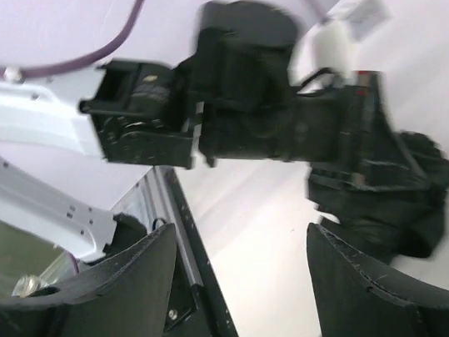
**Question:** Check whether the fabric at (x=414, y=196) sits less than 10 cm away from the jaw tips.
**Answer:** No.

